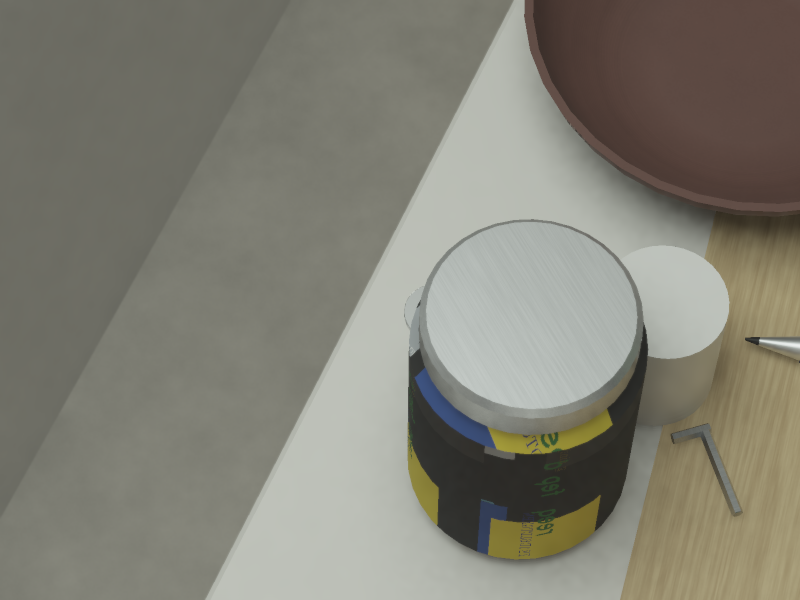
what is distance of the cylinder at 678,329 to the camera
849 mm.
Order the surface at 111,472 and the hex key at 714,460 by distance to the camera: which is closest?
The hex key at 714,460.
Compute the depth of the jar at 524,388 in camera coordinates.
778 mm.
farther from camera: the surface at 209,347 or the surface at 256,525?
The surface at 209,347.
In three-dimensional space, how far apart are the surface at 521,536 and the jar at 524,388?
82 mm.
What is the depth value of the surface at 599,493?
837 mm.
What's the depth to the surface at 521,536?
844 mm.
